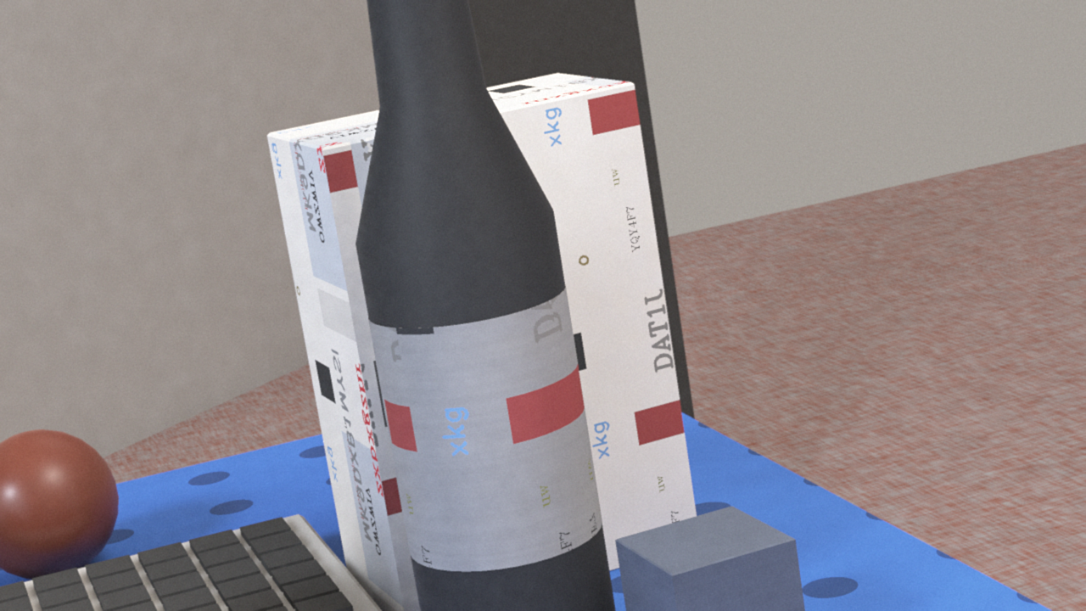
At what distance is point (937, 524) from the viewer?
319.9 centimetres

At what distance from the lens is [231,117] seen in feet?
15.084

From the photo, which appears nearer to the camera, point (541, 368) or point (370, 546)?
point (541, 368)

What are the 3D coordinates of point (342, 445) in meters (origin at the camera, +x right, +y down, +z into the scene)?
(-0.068, 0.048, 0.728)

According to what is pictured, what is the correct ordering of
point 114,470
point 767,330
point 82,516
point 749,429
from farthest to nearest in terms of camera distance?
point 767,330, point 114,470, point 749,429, point 82,516

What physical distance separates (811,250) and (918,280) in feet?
1.610

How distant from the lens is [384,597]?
0.722 metres

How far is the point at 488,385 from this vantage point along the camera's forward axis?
621 mm

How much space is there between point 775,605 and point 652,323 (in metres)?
0.134

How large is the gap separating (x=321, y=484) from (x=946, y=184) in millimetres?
4933

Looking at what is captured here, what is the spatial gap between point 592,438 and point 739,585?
0.387ft

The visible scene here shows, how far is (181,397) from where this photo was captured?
447.7 centimetres

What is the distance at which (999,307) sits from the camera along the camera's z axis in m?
4.360

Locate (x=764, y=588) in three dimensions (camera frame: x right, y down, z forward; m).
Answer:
(0.064, 0.082, 0.620)

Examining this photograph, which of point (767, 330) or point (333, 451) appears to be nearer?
point (333, 451)

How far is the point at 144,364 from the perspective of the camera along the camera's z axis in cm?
438.8

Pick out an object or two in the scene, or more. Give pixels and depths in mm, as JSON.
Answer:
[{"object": "ball", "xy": [53, 503], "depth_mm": 790}]

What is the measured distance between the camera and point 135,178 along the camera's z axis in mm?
4365
